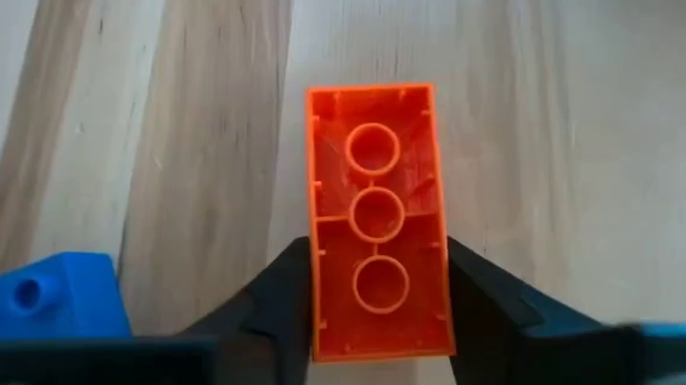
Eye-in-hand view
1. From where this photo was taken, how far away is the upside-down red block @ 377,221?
Estimated at 94 mm.
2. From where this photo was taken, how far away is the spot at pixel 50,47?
Estimated at 123 mm.
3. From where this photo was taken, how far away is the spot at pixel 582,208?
Estimated at 111 mm.
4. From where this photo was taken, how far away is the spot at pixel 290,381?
Estimated at 73 mm.
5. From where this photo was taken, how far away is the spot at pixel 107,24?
Estimated at 124 mm.
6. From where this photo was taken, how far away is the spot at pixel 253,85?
Estimated at 119 mm.
